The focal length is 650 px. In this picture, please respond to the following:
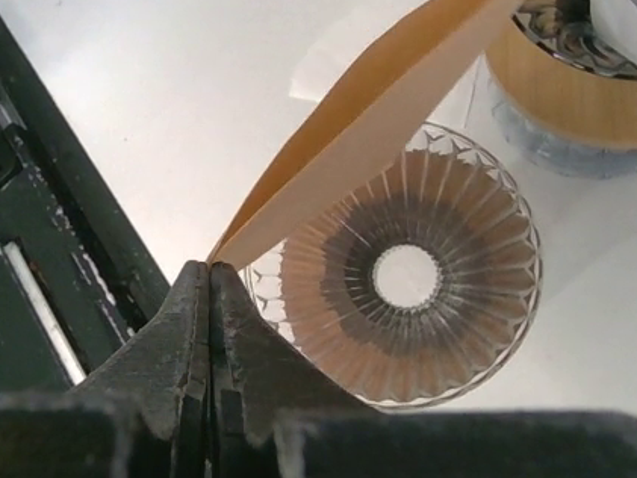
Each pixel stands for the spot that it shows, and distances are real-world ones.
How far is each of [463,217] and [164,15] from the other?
32.2cm

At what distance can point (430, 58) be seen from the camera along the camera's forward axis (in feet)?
0.459

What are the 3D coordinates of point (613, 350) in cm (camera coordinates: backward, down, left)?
(-38.3, 5.9, -15.6)

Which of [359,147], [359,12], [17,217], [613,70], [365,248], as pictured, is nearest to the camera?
[359,147]

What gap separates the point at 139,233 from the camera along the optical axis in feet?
1.515

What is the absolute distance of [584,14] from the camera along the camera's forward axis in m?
0.304

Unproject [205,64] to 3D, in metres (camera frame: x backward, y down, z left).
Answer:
(-0.469, -0.129, 0.084)

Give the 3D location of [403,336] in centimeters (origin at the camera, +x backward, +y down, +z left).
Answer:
(-26.4, 3.8, -3.1)

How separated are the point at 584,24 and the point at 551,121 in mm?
43

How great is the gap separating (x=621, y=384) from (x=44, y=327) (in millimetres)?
371

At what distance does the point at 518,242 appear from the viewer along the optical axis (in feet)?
0.840

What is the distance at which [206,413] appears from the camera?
2.82 inches

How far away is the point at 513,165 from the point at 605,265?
7.5cm

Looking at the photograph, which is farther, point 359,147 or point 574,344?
point 574,344

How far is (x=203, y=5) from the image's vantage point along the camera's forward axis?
47.6 cm

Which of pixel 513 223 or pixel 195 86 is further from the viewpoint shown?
pixel 195 86

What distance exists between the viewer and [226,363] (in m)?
0.088

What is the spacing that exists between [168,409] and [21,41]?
0.536 m

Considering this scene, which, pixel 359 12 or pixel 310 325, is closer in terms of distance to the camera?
pixel 310 325

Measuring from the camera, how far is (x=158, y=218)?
1.508 feet

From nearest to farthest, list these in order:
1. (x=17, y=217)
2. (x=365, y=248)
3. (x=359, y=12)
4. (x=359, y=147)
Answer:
(x=359, y=147) < (x=365, y=248) < (x=359, y=12) < (x=17, y=217)

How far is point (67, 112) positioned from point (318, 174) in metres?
0.410

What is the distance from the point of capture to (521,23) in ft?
0.844
